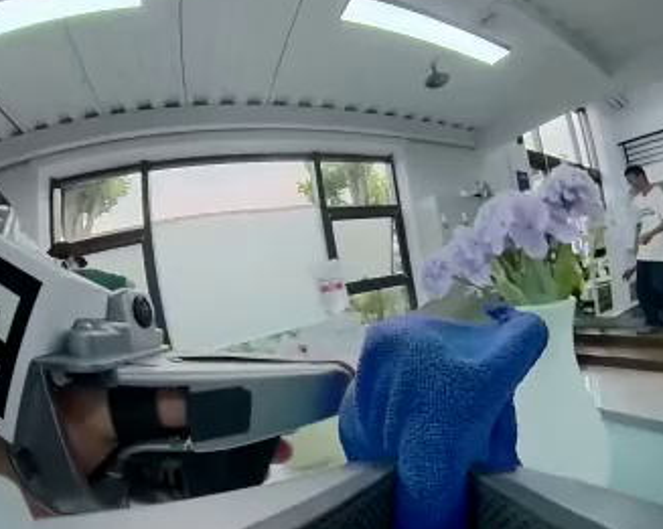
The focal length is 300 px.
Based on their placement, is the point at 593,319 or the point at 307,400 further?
the point at 593,319

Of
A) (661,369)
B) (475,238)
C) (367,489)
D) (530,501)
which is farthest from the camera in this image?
(661,369)

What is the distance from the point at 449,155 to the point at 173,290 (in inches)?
133.64

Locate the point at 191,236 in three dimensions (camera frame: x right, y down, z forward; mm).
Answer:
(-1330, -285, 3040)

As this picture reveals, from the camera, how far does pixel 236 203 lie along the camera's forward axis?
3.214 m

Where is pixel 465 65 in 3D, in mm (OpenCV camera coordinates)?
(1067, -1870, 2449)

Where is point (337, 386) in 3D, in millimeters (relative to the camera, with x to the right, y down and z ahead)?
(1, 61, 150)

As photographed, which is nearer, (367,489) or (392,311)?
(367,489)

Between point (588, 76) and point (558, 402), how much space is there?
3.654m

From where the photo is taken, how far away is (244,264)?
3.147m

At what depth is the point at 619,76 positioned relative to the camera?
74.76 inches

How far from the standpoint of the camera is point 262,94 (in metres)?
2.793

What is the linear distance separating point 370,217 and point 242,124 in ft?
5.355

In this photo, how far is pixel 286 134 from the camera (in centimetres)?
310.8

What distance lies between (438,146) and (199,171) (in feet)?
8.778

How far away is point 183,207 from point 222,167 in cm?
54.0

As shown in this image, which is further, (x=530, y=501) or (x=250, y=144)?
(x=250, y=144)

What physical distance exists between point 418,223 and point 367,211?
2.020ft

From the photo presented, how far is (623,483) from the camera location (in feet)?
0.514

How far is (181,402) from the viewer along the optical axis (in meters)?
0.128

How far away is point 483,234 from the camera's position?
0.222m

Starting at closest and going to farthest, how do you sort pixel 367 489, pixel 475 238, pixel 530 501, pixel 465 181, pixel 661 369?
pixel 530 501, pixel 367 489, pixel 475 238, pixel 661 369, pixel 465 181

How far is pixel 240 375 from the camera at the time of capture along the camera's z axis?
0.136 m
